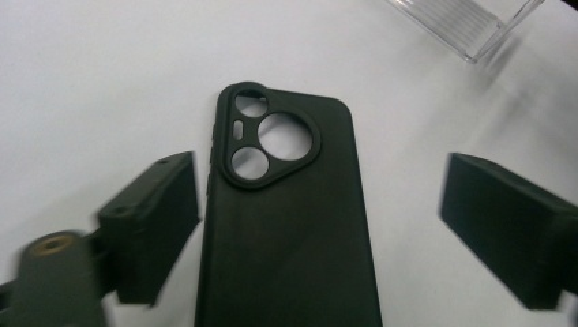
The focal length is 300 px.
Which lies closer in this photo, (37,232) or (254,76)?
(37,232)

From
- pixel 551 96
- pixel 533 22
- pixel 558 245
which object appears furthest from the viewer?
pixel 533 22

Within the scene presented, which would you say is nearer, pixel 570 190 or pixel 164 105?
pixel 164 105

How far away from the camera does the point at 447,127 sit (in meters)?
0.207

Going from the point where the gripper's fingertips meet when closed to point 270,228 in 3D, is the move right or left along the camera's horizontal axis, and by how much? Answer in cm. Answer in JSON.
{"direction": "left", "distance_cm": 1.8}

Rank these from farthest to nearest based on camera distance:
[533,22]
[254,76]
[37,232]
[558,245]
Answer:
[533,22], [254,76], [37,232], [558,245]

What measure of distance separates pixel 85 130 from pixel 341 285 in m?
0.141

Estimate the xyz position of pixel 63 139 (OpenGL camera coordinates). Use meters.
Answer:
(-0.106, 0.011, -0.138)

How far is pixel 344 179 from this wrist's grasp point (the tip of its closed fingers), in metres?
0.046

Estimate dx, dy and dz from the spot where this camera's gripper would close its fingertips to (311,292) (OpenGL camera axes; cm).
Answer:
(0.0, -5.2, -1.3)

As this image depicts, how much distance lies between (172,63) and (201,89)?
2.4 cm

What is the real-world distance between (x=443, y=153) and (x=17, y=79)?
24.5 cm

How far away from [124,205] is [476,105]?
0.247 m

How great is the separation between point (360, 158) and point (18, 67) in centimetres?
18.7

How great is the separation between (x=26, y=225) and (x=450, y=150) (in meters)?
0.231

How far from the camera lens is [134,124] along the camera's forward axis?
150 mm

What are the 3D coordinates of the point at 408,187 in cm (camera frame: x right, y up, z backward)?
(7.1, -1.4, -17.5)

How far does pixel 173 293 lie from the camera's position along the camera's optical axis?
12.1cm

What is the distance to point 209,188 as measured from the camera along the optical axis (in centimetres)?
13.7

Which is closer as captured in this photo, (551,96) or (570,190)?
(570,190)

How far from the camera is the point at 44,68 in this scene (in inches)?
5.97

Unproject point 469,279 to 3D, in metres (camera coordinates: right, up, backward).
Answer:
(0.097, -0.063, -0.158)

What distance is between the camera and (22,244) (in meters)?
0.116

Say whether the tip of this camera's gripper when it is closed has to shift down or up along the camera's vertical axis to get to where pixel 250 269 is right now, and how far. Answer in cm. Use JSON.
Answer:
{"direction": "down", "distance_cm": 4.2}

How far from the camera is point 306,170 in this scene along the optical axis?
0.150 meters

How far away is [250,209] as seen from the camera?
134 mm

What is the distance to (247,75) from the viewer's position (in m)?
0.183
